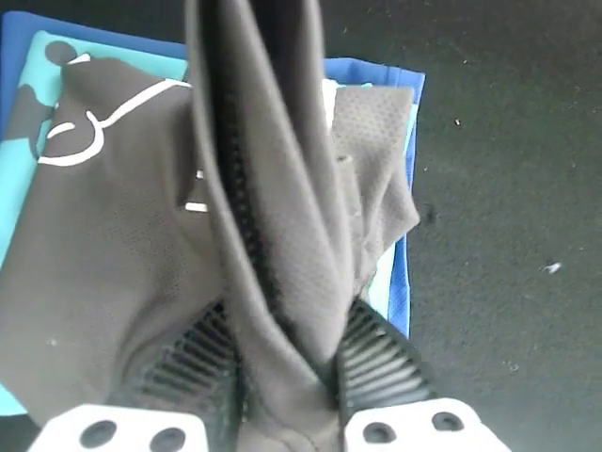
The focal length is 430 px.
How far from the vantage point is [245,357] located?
9.9cm

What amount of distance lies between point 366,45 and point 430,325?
0.161m

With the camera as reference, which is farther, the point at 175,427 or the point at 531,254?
the point at 531,254

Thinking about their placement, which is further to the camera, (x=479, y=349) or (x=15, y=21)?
(x=479, y=349)

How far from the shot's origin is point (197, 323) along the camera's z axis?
0.100 meters

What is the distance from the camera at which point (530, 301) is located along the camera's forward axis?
26.2cm

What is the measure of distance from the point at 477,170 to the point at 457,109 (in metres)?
0.037

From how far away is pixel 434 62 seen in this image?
0.245 metres

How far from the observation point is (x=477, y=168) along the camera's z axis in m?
0.252

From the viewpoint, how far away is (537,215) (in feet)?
0.862

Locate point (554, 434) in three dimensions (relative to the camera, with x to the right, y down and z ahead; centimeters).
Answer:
(16.1, 13.4, 26.7)

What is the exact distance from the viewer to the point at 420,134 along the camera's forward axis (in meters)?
0.243

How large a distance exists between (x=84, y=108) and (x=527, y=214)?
0.245 metres

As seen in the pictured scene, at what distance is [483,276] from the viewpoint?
0.831 ft

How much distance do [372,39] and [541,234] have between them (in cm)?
15.6

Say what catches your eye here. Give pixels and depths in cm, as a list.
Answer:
- teal shirt [24,79]: 16.8 cm
- blue shirt [381,79]: 22.1 cm

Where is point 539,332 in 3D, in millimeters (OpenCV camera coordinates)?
(149, 69, 264)
